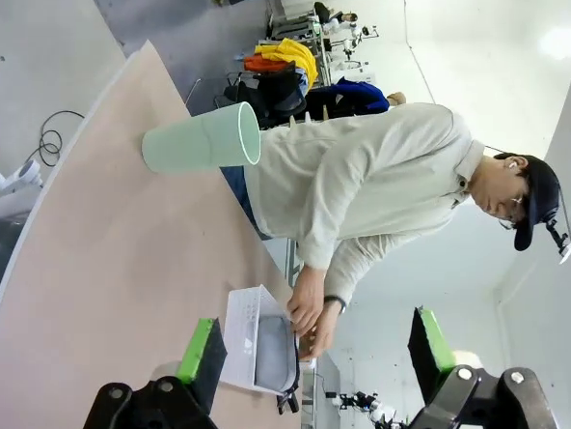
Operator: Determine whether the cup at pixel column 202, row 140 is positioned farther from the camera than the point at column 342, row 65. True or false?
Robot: False
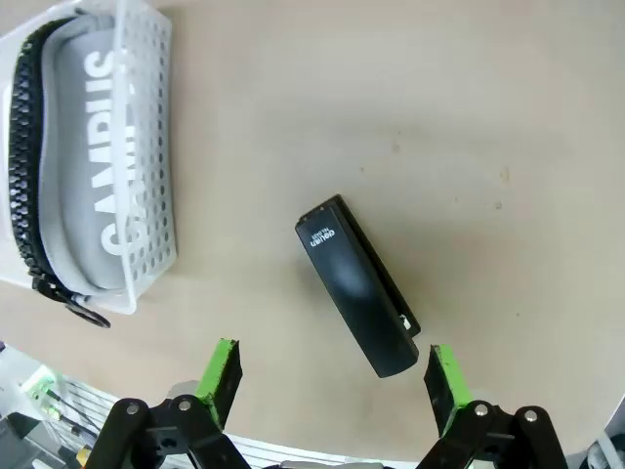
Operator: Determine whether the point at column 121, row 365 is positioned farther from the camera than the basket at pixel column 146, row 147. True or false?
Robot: True
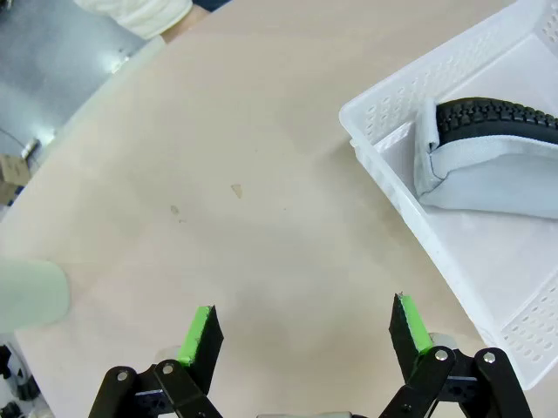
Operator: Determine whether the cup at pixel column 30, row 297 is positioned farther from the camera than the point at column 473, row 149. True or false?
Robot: True
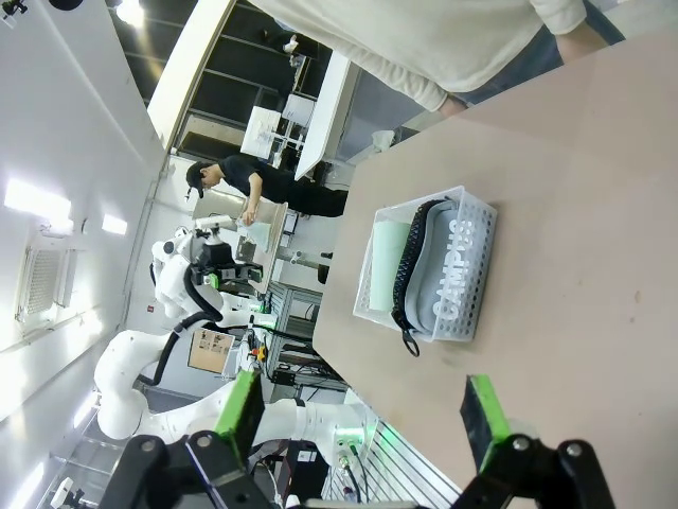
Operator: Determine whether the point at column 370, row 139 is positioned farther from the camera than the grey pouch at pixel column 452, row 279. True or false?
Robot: True
